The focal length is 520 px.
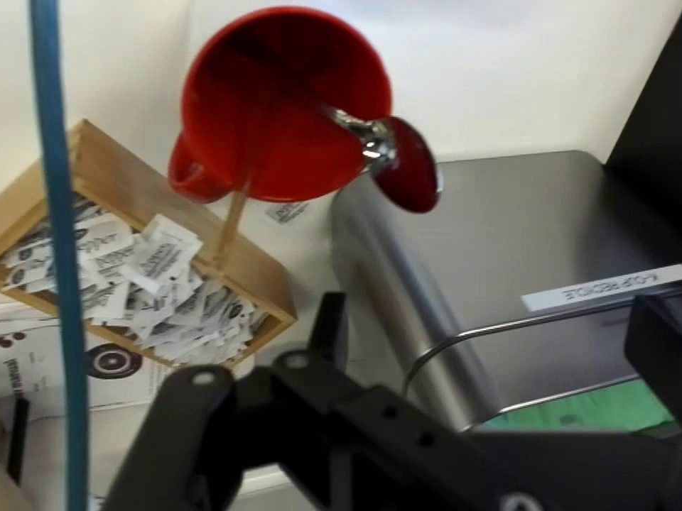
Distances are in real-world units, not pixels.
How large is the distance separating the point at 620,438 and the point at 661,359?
5.5 cm

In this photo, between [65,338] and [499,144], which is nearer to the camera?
[65,338]

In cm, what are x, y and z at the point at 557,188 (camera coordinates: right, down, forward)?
(16.0, -5.0, 37.4)

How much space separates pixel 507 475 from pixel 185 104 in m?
0.186

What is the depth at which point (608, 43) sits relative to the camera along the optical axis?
360mm

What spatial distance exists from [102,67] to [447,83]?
0.689 ft

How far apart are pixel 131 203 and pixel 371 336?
168 mm

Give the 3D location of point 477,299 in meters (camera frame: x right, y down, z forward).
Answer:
(0.077, 0.025, 0.289)

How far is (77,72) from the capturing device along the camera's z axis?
0.983 ft

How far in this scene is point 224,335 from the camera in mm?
361

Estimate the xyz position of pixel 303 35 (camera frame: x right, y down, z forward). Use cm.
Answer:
(-1.7, -10.0, 24.1)

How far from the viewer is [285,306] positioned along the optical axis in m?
0.379

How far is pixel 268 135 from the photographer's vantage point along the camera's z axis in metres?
0.269

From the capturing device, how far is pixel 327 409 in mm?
95

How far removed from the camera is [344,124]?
0.241 metres

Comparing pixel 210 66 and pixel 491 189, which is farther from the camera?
pixel 491 189

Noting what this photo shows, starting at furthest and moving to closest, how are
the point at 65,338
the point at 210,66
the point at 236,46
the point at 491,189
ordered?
the point at 491,189 > the point at 236,46 > the point at 210,66 > the point at 65,338

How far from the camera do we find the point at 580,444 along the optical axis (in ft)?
0.293

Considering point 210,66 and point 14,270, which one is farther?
point 14,270

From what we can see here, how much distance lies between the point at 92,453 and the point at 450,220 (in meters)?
0.345

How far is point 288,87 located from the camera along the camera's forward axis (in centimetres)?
26.8

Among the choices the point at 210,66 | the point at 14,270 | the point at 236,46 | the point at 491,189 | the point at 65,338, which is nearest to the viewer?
the point at 65,338

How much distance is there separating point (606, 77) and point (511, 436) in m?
0.372
